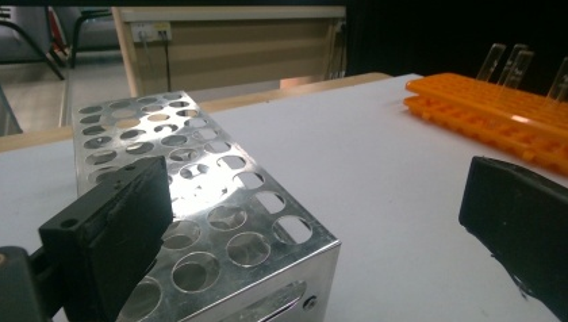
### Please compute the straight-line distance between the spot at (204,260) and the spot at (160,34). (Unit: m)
Approximately 1.538 metres

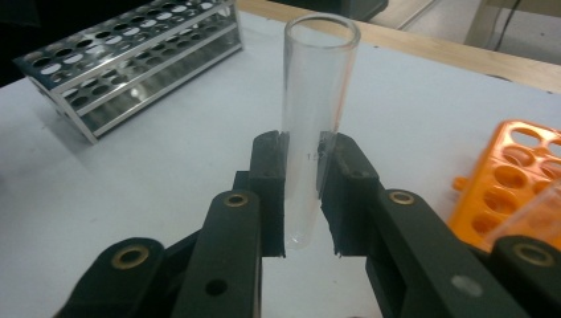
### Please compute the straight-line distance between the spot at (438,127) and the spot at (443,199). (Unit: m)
Approximately 0.087 metres

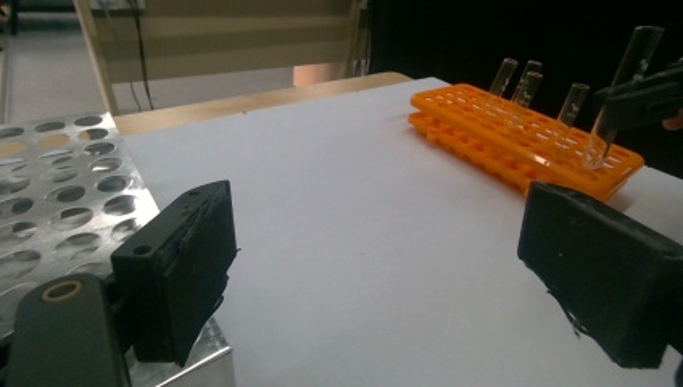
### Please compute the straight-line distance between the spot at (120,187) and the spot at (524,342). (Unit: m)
Approximately 0.278 metres

